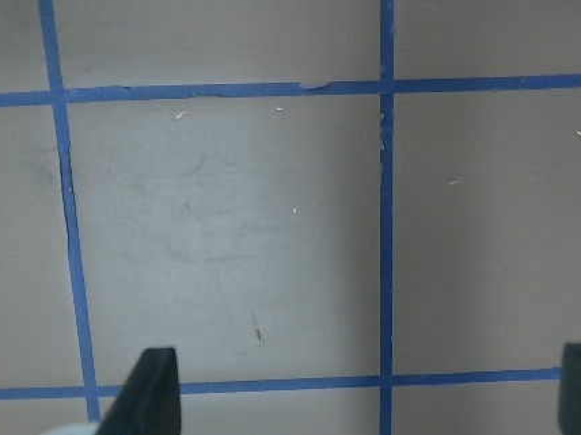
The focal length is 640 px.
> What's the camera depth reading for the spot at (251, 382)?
20.5 in
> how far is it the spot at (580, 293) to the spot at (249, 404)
11.1 in
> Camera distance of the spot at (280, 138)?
18.4 in
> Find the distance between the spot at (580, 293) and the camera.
19.5 in
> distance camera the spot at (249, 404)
20.7 in
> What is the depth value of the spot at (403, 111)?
18.2 in
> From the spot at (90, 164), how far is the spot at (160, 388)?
14.7 in
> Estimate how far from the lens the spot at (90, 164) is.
18.7 in
